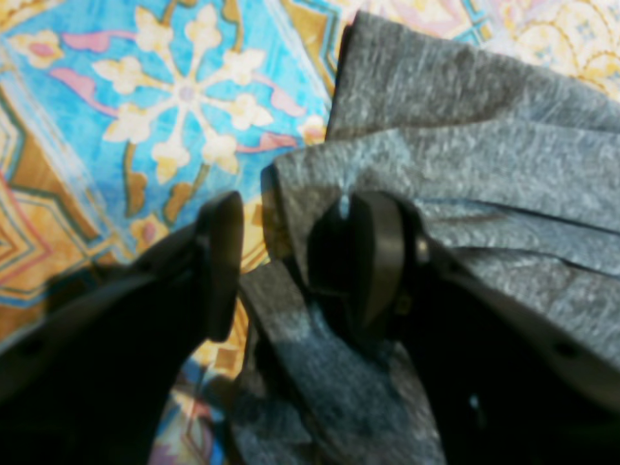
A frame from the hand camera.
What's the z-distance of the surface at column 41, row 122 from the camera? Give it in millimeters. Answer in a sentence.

Relative to the camera, the surface at column 41, row 122 sits at a depth of 118 mm.

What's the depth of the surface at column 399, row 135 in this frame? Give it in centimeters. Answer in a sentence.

Relative to the camera, the surface at column 399, row 135 sits at a depth of 12.2 cm.

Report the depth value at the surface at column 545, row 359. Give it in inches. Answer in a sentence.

The camera is separated from the surface at column 545, row 359 by 2.2 in.

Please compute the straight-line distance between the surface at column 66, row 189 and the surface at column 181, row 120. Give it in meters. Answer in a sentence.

The straight-line distance between the surface at column 66, row 189 and the surface at column 181, row 120 is 0.045 m.

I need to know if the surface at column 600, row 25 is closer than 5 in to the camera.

no

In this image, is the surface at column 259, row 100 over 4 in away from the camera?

yes

